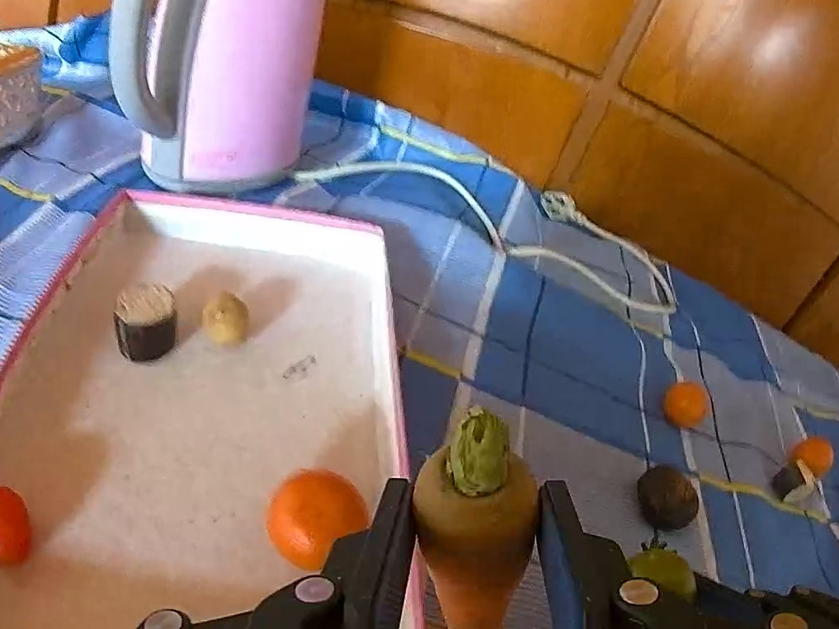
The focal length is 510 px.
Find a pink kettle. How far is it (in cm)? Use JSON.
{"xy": [220, 34], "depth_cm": 25.5}
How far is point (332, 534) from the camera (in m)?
0.17
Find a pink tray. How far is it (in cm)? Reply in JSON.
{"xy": [385, 355], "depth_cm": 25.2}
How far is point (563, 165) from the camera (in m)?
0.52
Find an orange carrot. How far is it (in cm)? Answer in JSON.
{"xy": [476, 553], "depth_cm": 10.5}
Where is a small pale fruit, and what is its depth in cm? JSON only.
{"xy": [224, 318], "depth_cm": 23.1}
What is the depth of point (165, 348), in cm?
21.9
